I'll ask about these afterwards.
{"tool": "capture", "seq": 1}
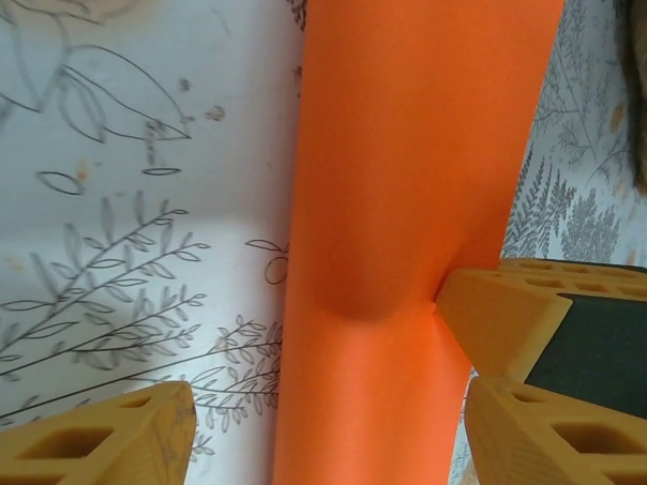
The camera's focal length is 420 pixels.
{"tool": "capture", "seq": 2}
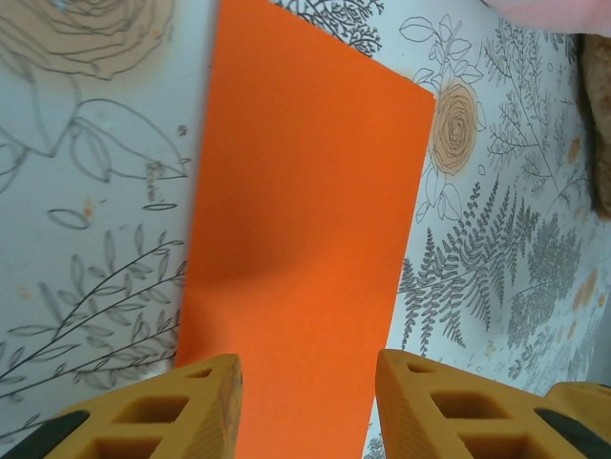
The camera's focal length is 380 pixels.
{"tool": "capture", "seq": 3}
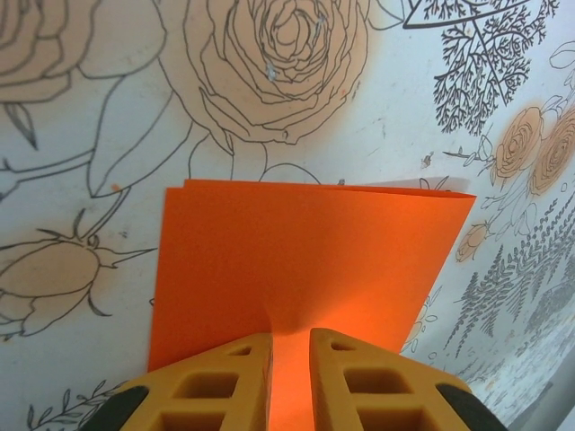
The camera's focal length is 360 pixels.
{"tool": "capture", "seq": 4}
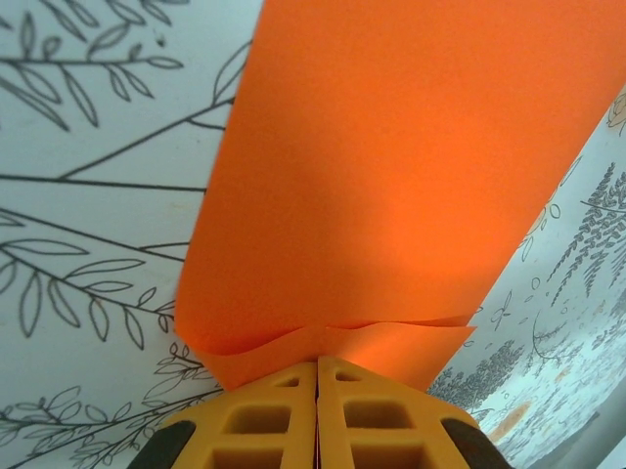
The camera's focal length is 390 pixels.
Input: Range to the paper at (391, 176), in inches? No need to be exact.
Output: Roughly 3 in.
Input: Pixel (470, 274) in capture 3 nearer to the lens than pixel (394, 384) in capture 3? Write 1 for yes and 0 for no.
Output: 0
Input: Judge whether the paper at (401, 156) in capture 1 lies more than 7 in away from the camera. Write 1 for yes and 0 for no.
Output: 0
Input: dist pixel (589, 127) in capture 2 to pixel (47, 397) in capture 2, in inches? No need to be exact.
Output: Roughly 14 in.
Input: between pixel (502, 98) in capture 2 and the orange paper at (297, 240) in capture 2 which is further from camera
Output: Pixel (502, 98) in capture 2.
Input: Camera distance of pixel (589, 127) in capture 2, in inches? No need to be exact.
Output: Roughly 11 in.
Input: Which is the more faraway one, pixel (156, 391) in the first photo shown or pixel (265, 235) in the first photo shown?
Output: Pixel (265, 235) in the first photo shown.
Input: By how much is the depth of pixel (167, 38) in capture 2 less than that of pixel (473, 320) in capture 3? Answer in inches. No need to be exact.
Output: 4 in.
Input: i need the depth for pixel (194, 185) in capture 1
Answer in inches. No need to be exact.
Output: Roughly 4 in.
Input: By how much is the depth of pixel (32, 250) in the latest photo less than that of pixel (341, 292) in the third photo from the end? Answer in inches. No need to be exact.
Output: 4 in.
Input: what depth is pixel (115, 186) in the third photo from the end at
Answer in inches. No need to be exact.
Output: Roughly 3 in.
